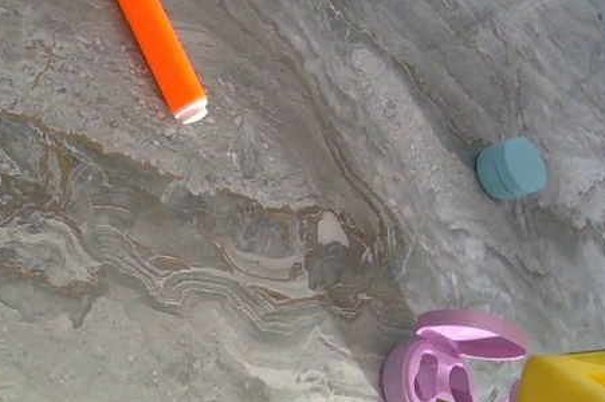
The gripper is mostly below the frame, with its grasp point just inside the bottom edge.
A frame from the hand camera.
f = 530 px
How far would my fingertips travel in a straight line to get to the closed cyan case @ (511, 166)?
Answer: 320 mm
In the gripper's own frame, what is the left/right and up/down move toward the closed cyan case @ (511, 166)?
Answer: 176 mm right, 65 mm down
